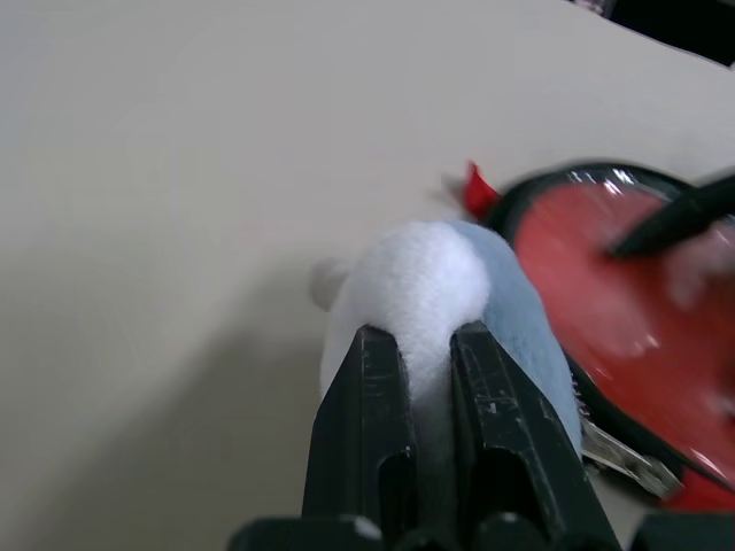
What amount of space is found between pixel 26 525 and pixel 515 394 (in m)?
0.117

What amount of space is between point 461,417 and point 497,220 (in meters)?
0.142

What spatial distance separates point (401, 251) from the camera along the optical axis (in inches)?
3.50

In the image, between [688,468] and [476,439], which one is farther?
[688,468]

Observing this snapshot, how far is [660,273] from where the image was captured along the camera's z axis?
19.7 cm

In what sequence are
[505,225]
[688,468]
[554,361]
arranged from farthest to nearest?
[505,225]
[688,468]
[554,361]

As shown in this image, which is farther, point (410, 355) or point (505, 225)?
point (505, 225)

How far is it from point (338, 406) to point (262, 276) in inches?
4.05

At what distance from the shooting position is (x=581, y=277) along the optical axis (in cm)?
18.5

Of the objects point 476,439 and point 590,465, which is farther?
point 590,465

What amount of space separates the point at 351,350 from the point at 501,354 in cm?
2.5

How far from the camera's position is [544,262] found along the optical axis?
0.184 m

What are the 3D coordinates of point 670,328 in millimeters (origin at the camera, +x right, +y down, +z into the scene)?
(121, 21, 179)

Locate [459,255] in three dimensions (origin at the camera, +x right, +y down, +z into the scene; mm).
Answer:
(18, -4, 89)

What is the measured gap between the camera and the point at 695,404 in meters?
0.159

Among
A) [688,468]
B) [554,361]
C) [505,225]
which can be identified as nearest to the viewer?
[554,361]

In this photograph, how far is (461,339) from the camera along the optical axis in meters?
0.079

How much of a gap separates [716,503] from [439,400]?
0.116 metres

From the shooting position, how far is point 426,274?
0.276 ft

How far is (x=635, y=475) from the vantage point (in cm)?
13.7

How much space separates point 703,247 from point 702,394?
0.282ft

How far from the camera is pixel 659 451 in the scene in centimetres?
13.7

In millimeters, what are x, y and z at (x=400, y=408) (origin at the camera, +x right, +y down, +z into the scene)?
(5, 18, 64)
